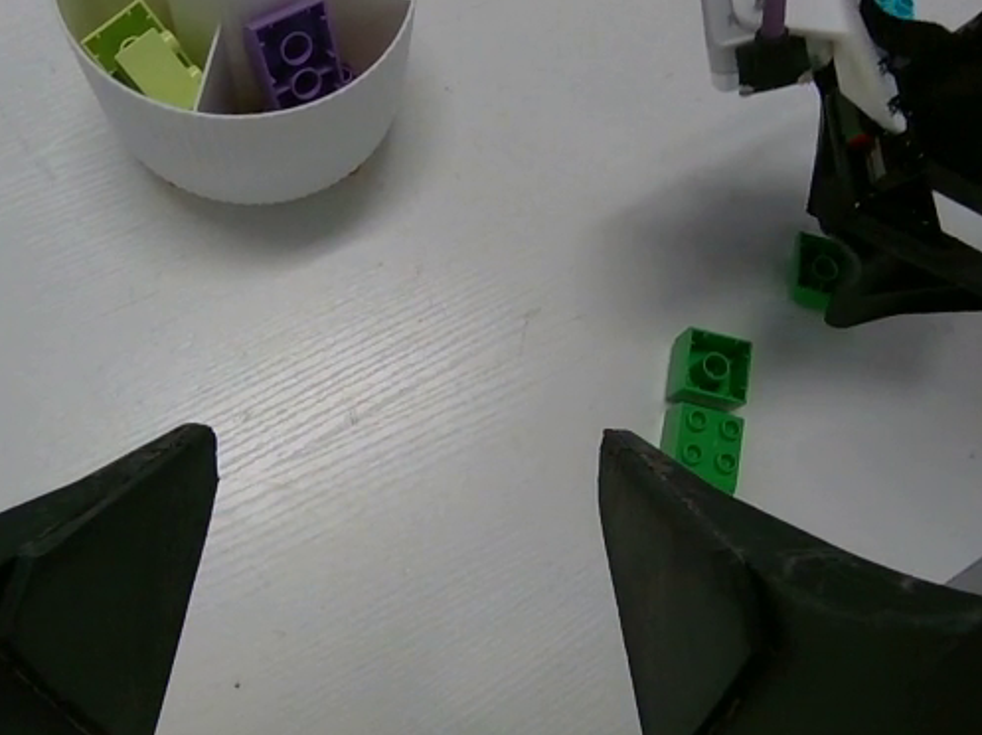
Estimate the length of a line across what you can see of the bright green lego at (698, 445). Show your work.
Physical size ≈ 3.5 cm
Endpoints: (662, 436), (739, 455)
Apparent size = sqrt((739 - 662)^2 + (455 - 436)^2) = 79 px
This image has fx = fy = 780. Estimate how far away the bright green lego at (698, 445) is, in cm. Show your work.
Distance = focal length * physical size / apparent size = 780 * 3.5 / 79 = 34.6 cm
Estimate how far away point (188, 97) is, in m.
0.30
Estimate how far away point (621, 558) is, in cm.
12.8
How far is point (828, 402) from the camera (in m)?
0.39
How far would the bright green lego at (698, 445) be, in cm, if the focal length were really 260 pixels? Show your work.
Distance = focal length * physical size / apparent size = 260 * 3.5 / 79 = 11.5 cm
